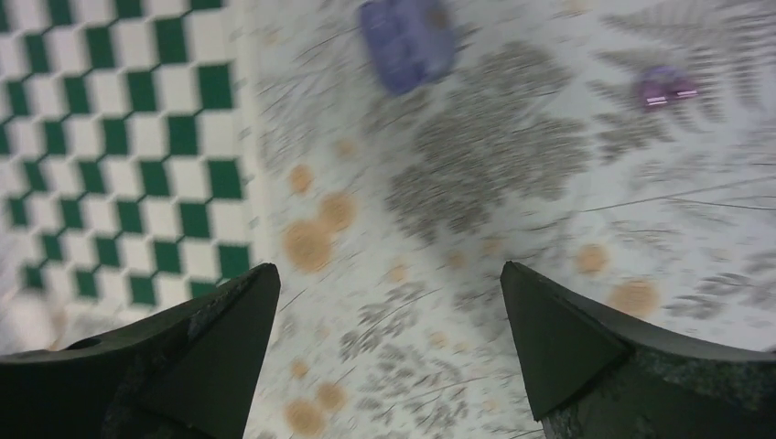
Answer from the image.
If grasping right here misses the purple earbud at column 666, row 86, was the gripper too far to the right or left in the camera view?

left

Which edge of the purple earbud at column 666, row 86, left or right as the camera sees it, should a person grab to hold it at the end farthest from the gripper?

right

